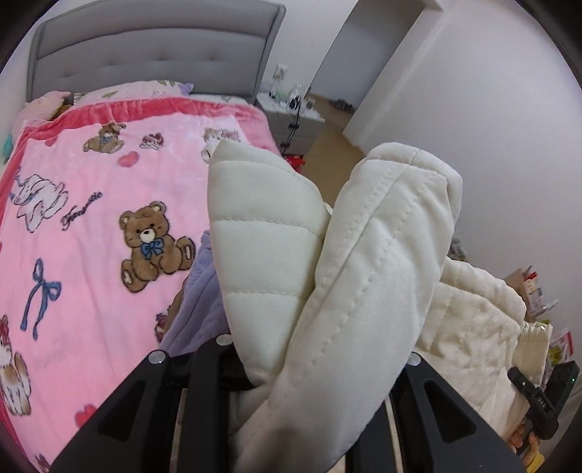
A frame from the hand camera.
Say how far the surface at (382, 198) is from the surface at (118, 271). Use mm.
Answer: 503
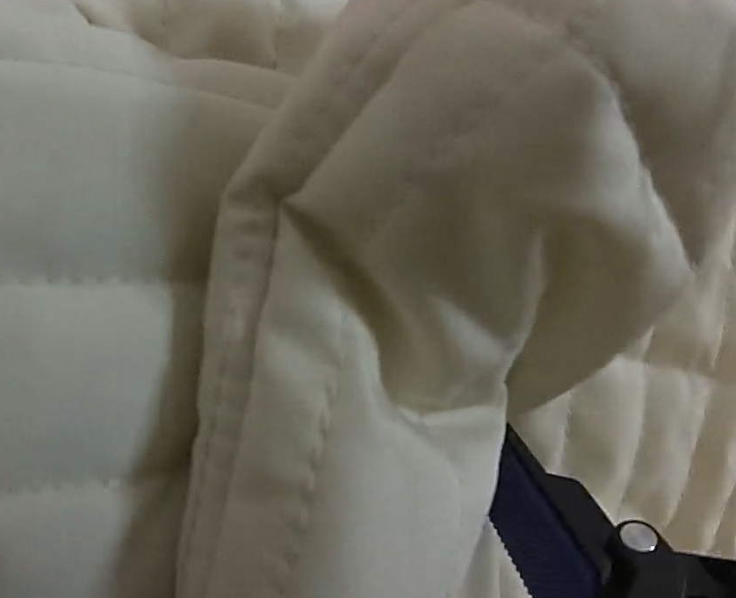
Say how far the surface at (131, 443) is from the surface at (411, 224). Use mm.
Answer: 43
